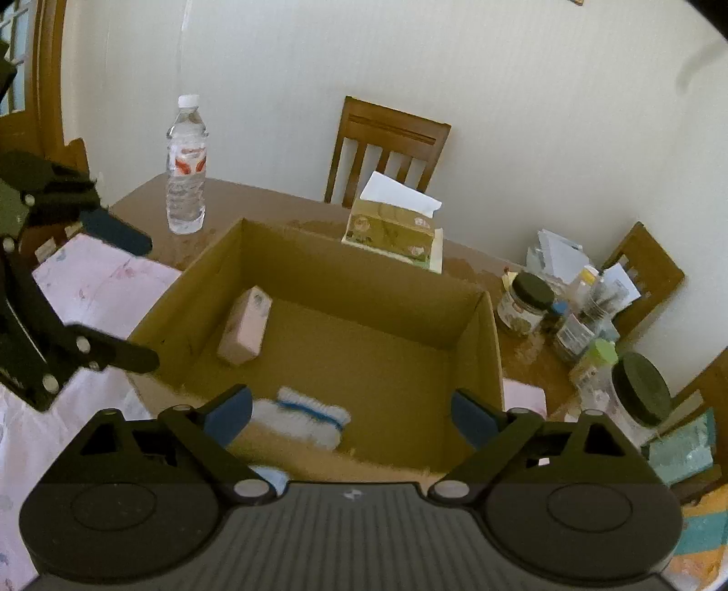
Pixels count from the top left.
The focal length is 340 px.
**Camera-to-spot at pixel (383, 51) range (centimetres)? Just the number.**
90.4

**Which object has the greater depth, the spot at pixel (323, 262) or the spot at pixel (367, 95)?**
spot at pixel (367, 95)

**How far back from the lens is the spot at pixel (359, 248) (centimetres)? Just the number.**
35.2

